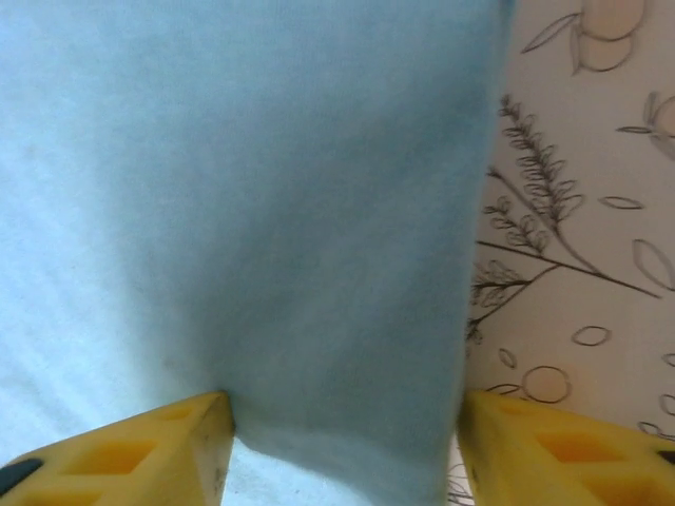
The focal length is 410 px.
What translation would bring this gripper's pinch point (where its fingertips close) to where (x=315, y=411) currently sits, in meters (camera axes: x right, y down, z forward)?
(-0.007, 0.002, 0.005)

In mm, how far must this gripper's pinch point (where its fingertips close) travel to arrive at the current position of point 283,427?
20

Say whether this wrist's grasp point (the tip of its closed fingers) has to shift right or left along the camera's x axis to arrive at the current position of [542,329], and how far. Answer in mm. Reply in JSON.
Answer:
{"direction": "right", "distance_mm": 39}

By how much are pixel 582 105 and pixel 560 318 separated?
0.04 meters

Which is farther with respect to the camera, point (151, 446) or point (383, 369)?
point (383, 369)

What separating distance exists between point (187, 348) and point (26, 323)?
57 mm

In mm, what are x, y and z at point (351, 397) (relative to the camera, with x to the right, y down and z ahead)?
(3, 34, 95)

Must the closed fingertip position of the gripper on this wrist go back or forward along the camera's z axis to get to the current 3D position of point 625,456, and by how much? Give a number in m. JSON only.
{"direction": "back", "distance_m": 0.031}

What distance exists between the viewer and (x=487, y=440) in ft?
0.26

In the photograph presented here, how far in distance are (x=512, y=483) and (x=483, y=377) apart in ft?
0.08

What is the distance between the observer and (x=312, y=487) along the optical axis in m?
0.11

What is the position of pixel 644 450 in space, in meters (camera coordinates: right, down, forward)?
(0.047, 0.031, 0.063)

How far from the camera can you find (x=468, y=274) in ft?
0.27

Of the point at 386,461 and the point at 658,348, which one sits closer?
the point at 658,348

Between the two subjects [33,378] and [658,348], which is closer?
[658,348]

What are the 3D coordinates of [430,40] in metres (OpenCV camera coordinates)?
(0.016, -0.038, 0.073)

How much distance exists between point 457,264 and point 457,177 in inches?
0.68

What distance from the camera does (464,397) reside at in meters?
0.09

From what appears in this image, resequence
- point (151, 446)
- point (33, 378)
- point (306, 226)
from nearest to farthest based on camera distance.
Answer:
1. point (151, 446)
2. point (306, 226)
3. point (33, 378)

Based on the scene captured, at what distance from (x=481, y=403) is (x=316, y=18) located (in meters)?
0.08

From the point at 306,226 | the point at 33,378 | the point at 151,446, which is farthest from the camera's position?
the point at 33,378

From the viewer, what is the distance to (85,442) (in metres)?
0.07

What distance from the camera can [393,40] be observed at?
0.245ft

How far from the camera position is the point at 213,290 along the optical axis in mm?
99

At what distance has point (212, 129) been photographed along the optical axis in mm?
90

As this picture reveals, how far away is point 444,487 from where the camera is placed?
97 mm
